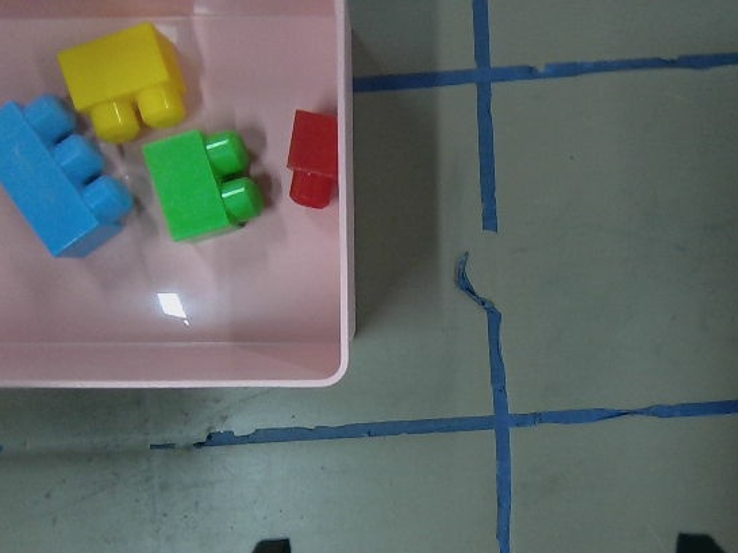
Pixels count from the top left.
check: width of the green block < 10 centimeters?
yes
